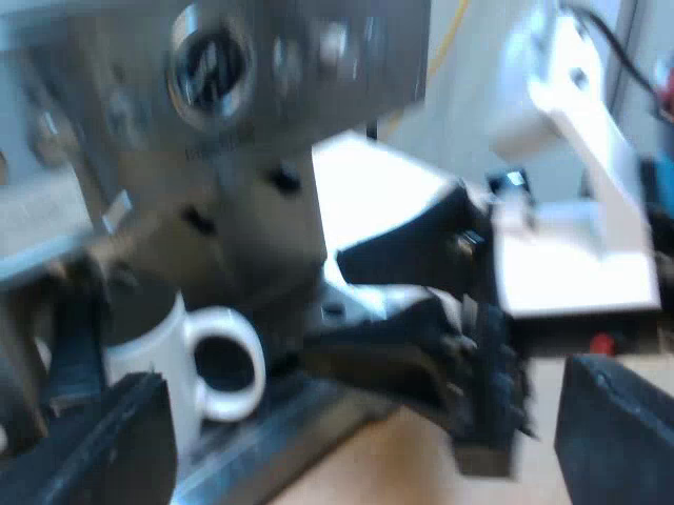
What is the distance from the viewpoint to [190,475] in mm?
386

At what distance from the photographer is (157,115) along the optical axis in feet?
0.891

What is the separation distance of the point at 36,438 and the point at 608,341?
1.146ft

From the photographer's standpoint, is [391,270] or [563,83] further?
[391,270]

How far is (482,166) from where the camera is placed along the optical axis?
59.26 inches

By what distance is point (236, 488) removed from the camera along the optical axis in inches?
15.36

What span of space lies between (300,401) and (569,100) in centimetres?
27.9

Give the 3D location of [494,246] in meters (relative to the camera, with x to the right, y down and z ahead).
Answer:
(0.056, -0.008, 0.242)

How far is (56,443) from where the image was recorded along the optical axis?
0.089 meters

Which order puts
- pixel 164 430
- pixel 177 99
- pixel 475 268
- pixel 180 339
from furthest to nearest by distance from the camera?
pixel 180 339 → pixel 177 99 → pixel 475 268 → pixel 164 430

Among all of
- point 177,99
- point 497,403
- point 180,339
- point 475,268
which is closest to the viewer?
point 497,403

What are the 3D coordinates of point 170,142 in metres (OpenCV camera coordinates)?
(-0.077, -0.055, 0.281)

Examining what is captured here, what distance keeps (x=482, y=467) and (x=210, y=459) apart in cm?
22.9

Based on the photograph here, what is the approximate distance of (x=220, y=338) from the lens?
1.583 ft

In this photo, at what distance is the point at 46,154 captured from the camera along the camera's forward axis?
24.5 centimetres

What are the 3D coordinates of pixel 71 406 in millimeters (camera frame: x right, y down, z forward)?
(-103, 52, 243)

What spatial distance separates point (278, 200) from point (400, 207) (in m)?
0.280

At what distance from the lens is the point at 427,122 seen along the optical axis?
59.87 inches

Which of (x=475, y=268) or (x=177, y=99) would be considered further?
(x=177, y=99)

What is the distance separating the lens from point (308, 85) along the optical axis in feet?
1.065

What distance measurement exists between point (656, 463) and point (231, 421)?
14.10 inches

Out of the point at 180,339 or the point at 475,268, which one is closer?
the point at 475,268

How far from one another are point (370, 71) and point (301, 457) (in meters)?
0.251
